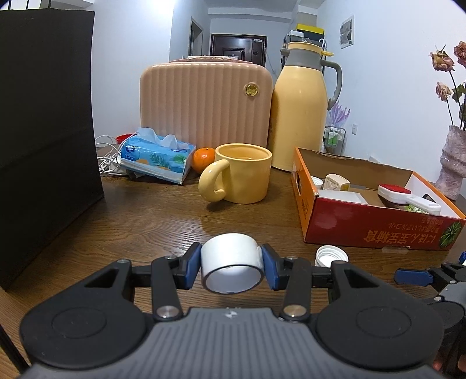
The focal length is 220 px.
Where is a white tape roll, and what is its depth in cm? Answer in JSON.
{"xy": [232, 263], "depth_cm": 12.1}
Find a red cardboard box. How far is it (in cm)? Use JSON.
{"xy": [329, 221], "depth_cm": 25.0}
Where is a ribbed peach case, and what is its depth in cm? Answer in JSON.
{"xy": [199, 101], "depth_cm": 43.3}
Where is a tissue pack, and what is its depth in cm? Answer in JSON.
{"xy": [165, 158], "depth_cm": 37.4}
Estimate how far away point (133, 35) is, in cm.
199.4
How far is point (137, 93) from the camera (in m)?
2.36
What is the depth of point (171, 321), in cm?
5.5
